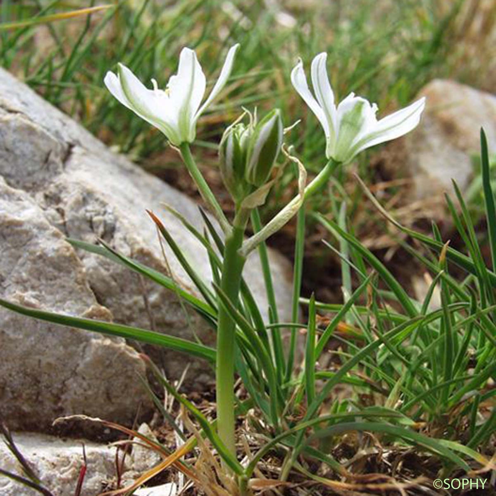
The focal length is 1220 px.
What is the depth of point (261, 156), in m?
0.300
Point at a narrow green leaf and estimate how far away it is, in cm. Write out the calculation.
Position in the image: (311, 352)
Endpoints: (309, 404), (312, 294)
Size in the image = √((312 − 309)² + (404 − 294)²) = 110 px
Physical size ≈ 2.9 cm
Distance from the camera = focal length × physical size ÷ size in the image = 1220 × 2.9 ÷ 110 = 32.2 cm
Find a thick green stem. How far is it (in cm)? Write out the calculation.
Position in the image: (227, 340)
Endpoints: (225, 445), (233, 227)
Size in the image = √((233 − 225)² + (445 − 227)²) = 218 px
Physical size ≈ 5.7 cm
Distance from the camera = focal length × physical size ÷ size in the image = 1220 × 5.7 ÷ 218 = 31.9 cm
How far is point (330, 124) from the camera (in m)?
0.312
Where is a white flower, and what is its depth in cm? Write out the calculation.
Position in the image: (350, 114)
Endpoints: (291, 82), (396, 137)
Size in the image = √((396 − 291)² + (137 − 82)²) = 119 px
Physical size ≈ 3.0 cm
Distance from the camera = focal length × physical size ÷ size in the image = 1220 × 3.0 ÷ 119 = 30.8 cm
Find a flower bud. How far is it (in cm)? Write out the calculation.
Position in the image: (263, 148)
Endpoints: (253, 185), (276, 108)
Size in the image = √((276 − 253)² + (185 − 108)²) = 80 px
Physical size ≈ 2.0 cm
Distance from the camera = focal length × physical size ÷ size in the image = 1220 × 2.0 ÷ 80 = 30.5 cm
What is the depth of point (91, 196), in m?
0.415
